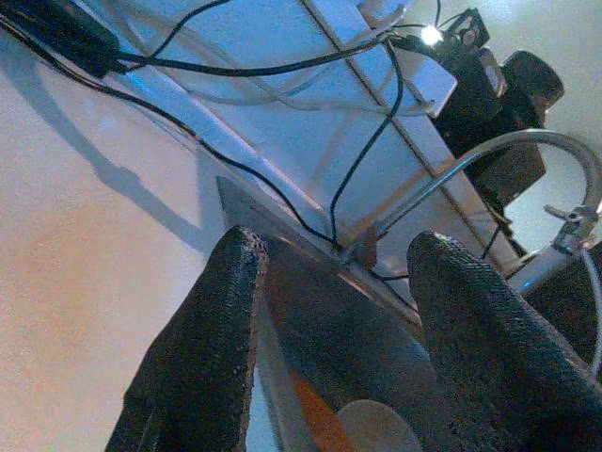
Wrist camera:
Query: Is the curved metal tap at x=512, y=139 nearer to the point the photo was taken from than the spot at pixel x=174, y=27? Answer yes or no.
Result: no
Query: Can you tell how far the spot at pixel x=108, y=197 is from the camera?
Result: That's 22.9 centimetres.
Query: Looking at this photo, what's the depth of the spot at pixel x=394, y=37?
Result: Close to 45.5 centimetres.
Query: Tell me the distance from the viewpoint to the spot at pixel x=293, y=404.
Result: The spot at pixel x=293, y=404 sits about 22.3 centimetres away.
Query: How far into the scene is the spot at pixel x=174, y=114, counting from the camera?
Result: Maybe 40.6 centimetres.
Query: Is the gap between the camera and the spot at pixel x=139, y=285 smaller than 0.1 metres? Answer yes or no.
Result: no
